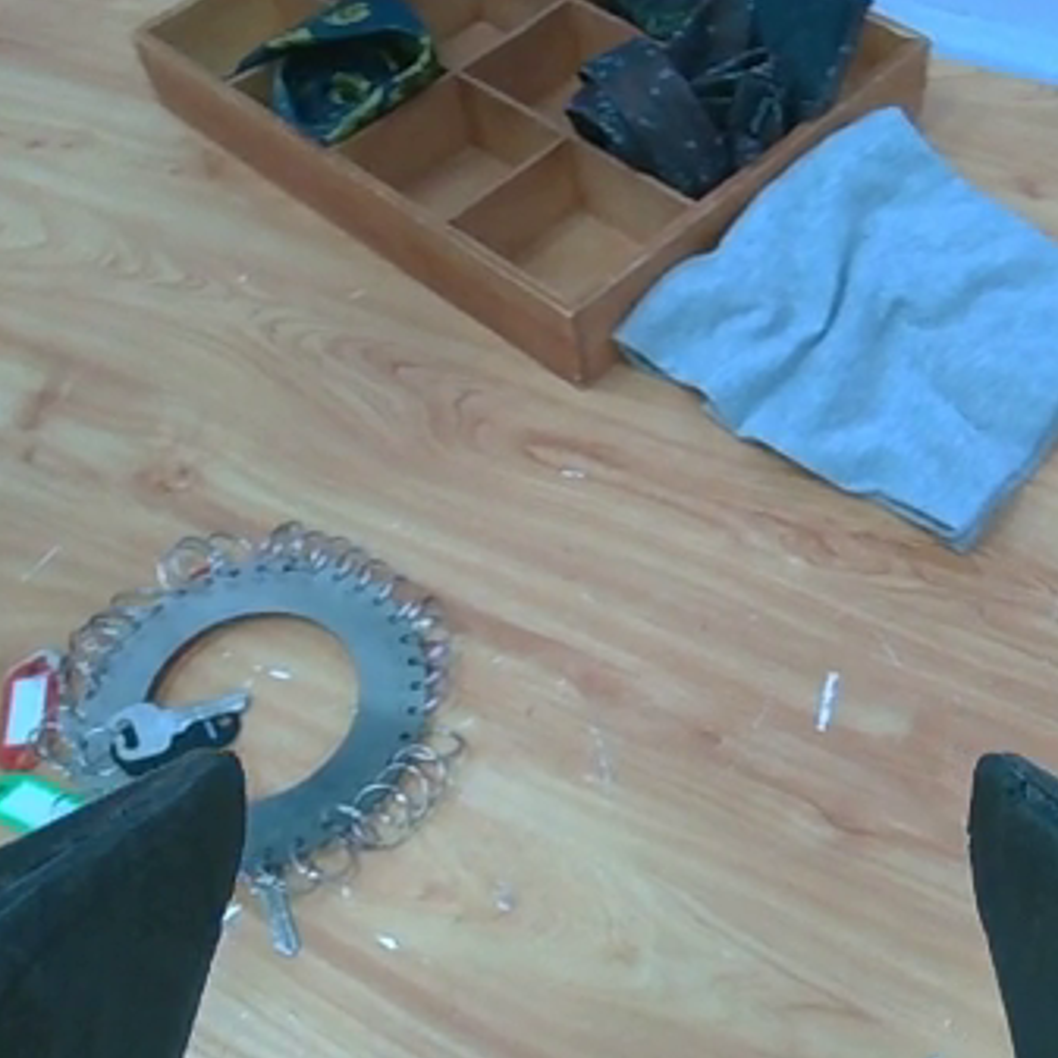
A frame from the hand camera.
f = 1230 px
Operator: Edge to edge, how wide is the cloth @ (883,324)? Use centimeters.
Robot: 17.6
Operator: Which is farther out, the cloth @ (883,324) or the green tag @ (17,802)?
Robot: cloth
Operator: Compare the tray with the red tag @ (39,679): which one is closer to the camera?
Robot: red tag
